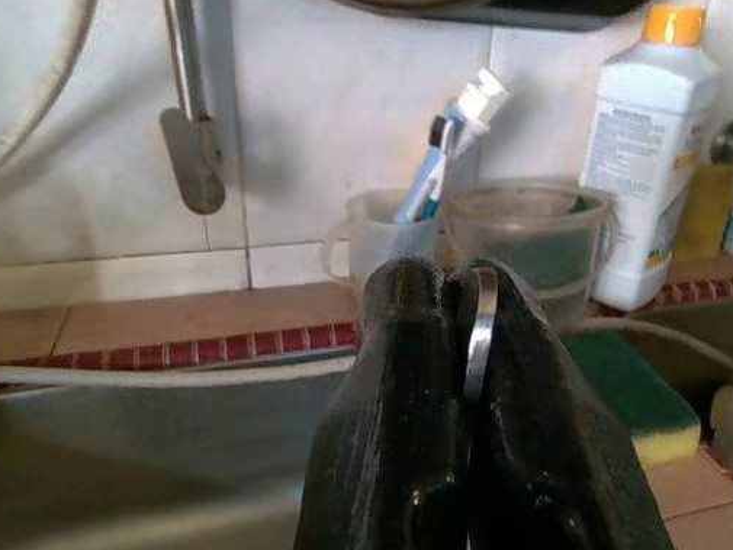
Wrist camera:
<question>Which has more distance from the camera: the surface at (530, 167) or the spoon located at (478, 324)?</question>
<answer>surface at (530, 167)</answer>
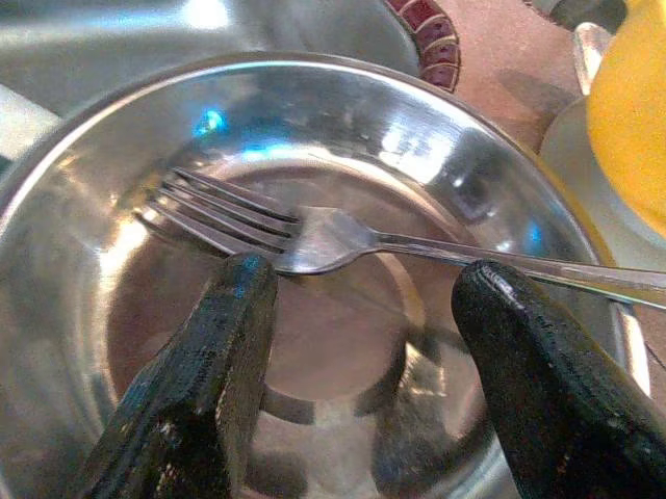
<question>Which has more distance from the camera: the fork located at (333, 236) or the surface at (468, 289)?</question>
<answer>fork located at (333, 236)</answer>
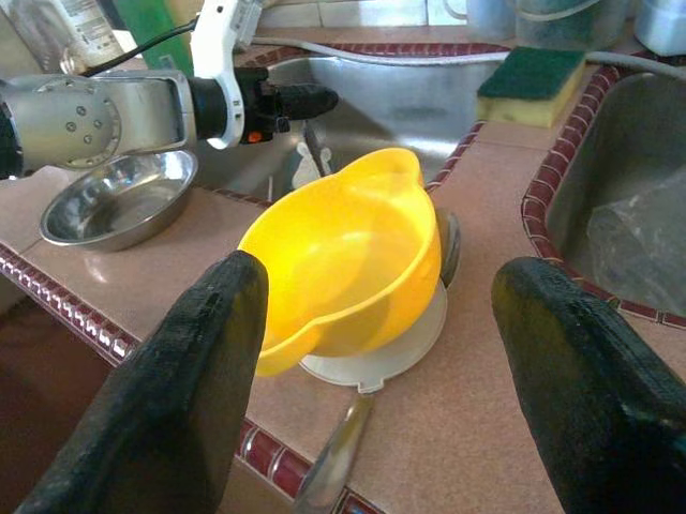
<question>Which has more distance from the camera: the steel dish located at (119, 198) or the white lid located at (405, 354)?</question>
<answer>steel dish</answer>
